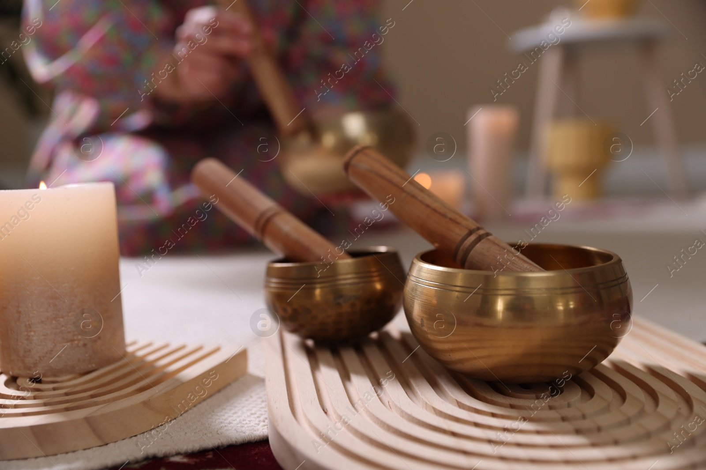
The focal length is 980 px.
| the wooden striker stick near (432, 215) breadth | 0.9 inches |
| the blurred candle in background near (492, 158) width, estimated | 2.6 inches |
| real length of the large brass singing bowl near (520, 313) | 4.4 inches |
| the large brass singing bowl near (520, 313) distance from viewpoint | 19.1 inches |
